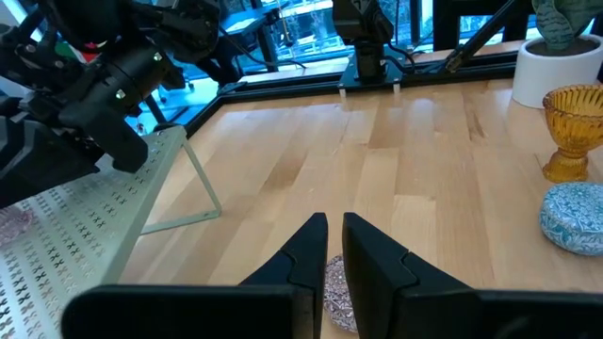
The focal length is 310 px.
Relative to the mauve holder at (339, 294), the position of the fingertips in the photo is higher.
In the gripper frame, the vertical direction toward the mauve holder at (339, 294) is down.
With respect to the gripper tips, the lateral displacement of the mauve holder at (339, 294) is 2 cm to the right.
